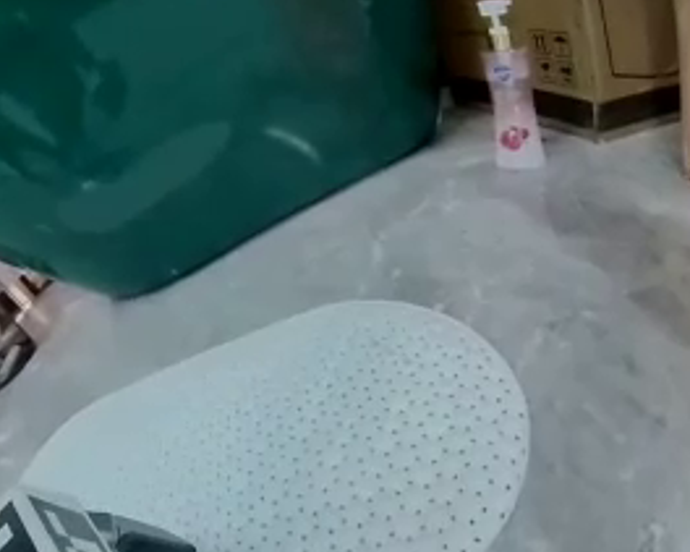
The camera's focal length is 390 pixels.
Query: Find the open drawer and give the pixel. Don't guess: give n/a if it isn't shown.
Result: n/a
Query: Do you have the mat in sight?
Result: yep
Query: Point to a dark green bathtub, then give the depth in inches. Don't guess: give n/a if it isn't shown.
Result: column 139, row 74, 22 inches
